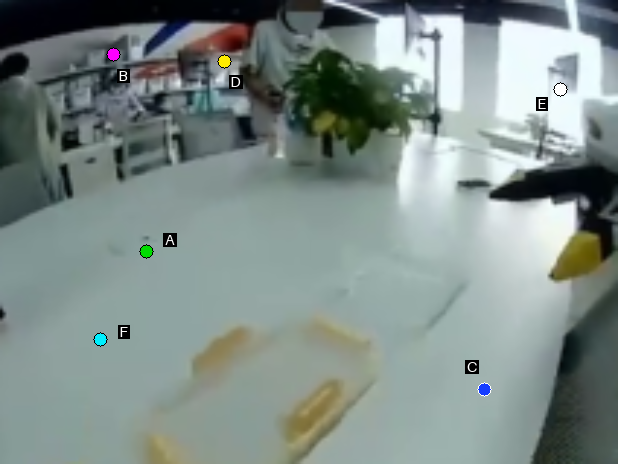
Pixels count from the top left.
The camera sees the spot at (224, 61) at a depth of 4417 mm.
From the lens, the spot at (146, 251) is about 530 mm away.
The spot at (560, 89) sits 2709 mm from the camera.
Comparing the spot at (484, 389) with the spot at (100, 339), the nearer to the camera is the spot at (484, 389).
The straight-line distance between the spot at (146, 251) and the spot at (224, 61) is 4632 mm.
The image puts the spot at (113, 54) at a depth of 4787 mm.
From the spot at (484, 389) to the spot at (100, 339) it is 375 mm.
